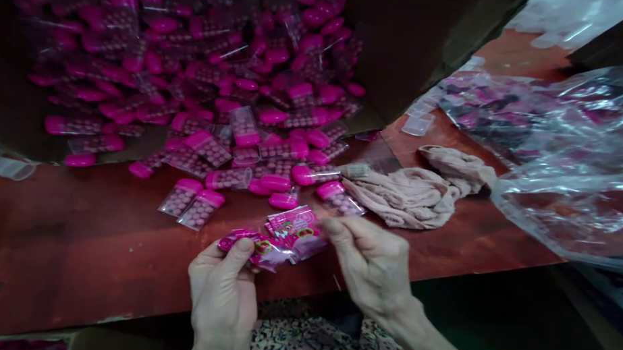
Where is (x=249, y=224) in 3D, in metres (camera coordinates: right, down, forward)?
(-0.080, 0.087, 0.268)

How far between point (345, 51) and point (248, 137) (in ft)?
0.896

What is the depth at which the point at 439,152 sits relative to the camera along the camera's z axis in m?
0.363

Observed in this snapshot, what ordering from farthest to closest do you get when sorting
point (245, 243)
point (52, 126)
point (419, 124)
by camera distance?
point (419, 124), point (52, 126), point (245, 243)

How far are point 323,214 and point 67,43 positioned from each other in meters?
0.490

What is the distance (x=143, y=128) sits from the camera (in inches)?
11.76

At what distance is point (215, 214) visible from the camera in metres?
0.262

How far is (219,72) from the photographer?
32.6 centimetres

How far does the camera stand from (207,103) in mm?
365

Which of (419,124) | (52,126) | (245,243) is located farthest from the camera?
(419,124)

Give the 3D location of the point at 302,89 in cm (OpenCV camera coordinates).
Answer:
(-1.7, -18.2, 35.3)

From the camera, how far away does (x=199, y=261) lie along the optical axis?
18.7 cm

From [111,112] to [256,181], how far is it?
0.265 meters

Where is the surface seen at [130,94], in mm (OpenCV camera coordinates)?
(-302, -184, 301)

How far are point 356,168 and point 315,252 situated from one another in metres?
0.158

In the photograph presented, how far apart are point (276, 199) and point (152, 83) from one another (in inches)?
12.55

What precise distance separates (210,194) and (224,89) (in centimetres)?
23.9

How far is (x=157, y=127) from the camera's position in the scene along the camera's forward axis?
0.310m

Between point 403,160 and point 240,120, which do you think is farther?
point 403,160

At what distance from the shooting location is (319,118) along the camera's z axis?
0.341 m

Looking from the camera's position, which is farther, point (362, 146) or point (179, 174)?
point (362, 146)

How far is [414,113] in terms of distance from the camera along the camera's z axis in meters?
0.433

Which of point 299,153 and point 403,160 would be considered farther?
point 403,160
